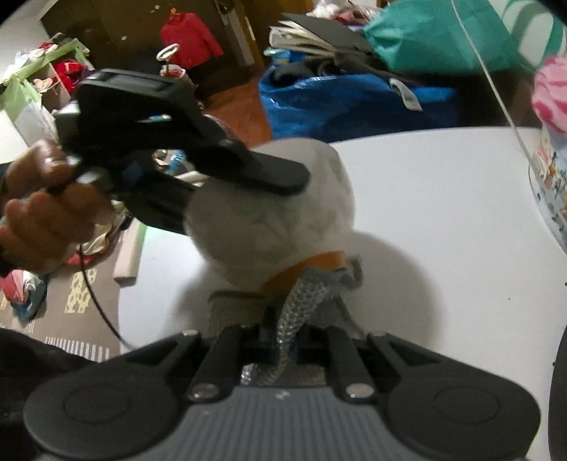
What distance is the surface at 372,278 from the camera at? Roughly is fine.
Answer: Roughly 19 centimetres from the viewpoint.
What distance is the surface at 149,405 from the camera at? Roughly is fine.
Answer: Roughly 5 centimetres from the viewpoint.
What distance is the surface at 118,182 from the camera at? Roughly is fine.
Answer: Roughly 13 centimetres from the viewpoint.
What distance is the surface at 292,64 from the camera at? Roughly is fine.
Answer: Roughly 39 centimetres from the viewpoint.
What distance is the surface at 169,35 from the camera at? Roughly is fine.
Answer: Roughly 171 centimetres from the viewpoint.
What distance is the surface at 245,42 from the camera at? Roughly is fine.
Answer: Roughly 238 centimetres from the viewpoint.
